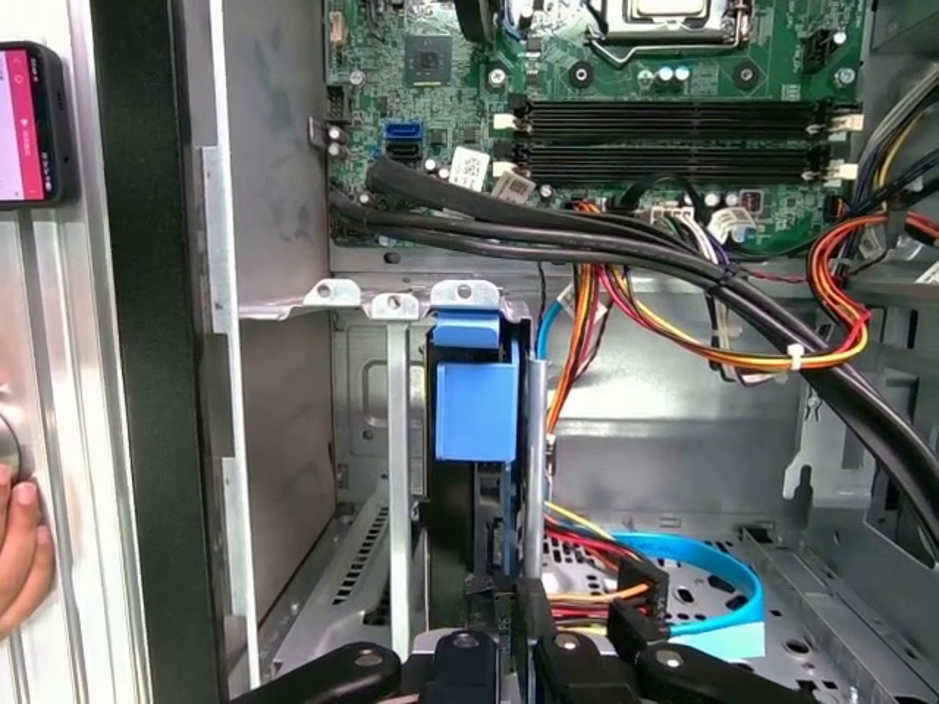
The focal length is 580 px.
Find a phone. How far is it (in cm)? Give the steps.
Location: (37, 160)
Opposite edges: (38, 46), (38, 206)
Apparent size = 206 - 46 = 160 px
Actual size ≈ 7.8 cm
Depth = focal length · actual size / apparent size = 580 · 7.8 / 160 = 28.3 cm
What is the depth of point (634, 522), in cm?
31.4
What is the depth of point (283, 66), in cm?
23.2
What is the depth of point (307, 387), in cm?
27.1
